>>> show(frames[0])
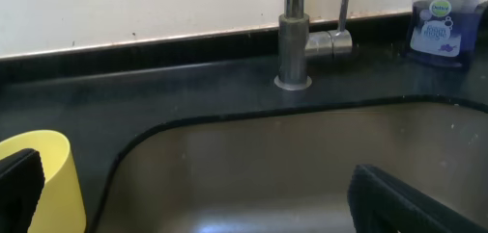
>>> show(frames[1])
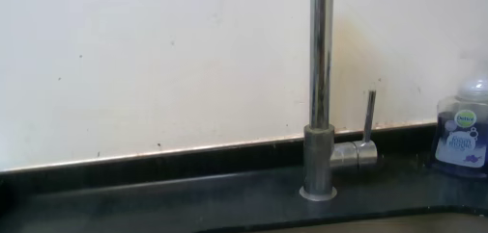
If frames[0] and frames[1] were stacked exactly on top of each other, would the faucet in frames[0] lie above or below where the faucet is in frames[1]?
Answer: above
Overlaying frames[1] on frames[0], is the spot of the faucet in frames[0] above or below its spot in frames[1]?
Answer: above
